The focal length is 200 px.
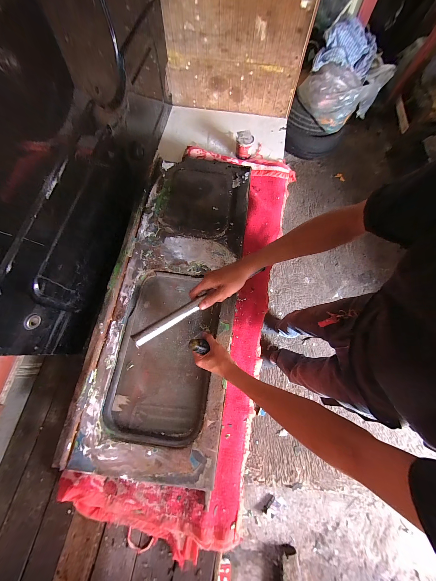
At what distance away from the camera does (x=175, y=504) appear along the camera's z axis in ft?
1.685

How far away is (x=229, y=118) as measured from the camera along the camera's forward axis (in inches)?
36.45

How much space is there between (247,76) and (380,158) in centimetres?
150.4

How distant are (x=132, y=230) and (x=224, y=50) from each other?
0.791m

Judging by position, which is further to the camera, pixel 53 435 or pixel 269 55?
pixel 269 55

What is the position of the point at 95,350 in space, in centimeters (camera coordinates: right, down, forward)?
(-33.3, 16.2, 54.4)

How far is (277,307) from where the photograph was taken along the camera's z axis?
1350mm

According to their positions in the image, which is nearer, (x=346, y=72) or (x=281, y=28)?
(x=281, y=28)

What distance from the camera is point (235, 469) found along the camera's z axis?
542 millimetres

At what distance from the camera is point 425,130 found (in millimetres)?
1462

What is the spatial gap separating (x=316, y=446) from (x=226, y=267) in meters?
0.342

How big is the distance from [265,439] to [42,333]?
3.937ft

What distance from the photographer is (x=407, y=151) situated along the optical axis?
5.022ft

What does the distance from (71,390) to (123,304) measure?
30.2 cm

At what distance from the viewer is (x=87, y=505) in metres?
0.484

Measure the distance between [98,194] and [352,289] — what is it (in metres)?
1.534

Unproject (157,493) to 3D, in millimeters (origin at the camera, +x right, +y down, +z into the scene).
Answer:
(-156, 528, 520)

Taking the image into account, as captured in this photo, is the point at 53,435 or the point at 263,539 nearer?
the point at 53,435

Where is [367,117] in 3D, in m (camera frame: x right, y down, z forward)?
(1.177, -1.367, 1.583)

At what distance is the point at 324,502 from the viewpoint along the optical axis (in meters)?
1.101

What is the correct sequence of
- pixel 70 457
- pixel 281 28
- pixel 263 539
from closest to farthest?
pixel 70 457 → pixel 281 28 → pixel 263 539

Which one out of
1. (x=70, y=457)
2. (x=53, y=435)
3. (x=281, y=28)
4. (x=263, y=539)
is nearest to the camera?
(x=70, y=457)

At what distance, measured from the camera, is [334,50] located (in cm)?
113.7
